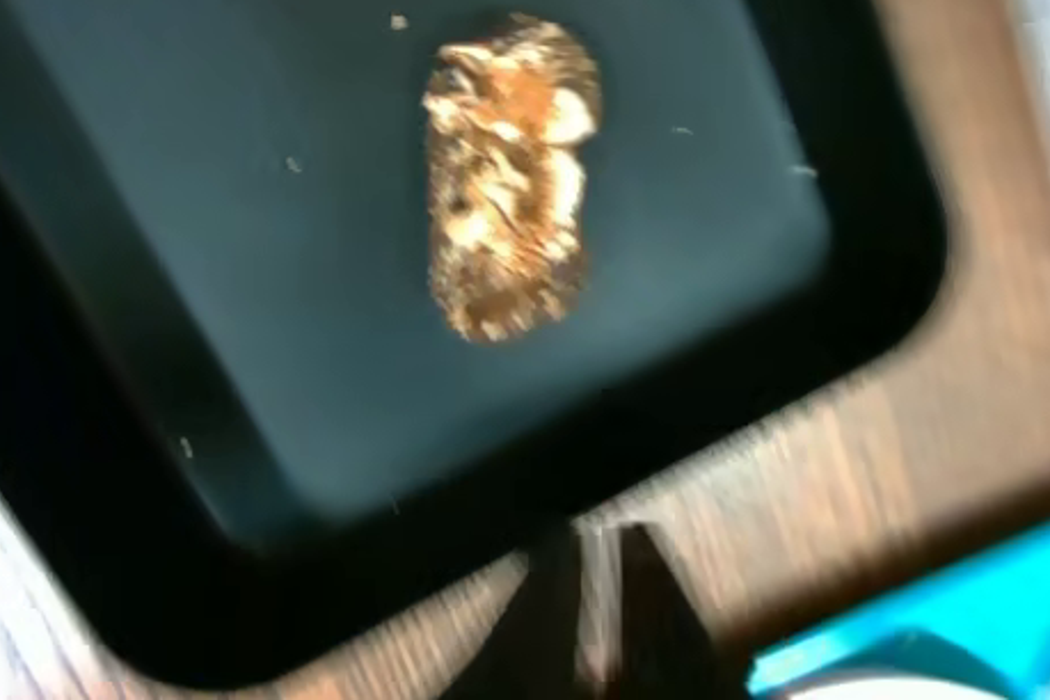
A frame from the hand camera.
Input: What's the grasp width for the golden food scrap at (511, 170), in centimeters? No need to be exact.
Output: The golden food scrap at (511, 170): about 4 cm.
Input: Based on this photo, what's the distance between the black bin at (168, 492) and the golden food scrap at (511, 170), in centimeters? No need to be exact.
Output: approx 11 cm
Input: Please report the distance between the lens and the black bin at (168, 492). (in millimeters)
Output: Roughly 169 mm.
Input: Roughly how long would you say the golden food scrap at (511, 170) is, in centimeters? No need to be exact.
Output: Roughly 8 cm at its longest.
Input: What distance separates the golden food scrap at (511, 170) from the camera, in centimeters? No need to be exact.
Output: Maybe 17 cm.
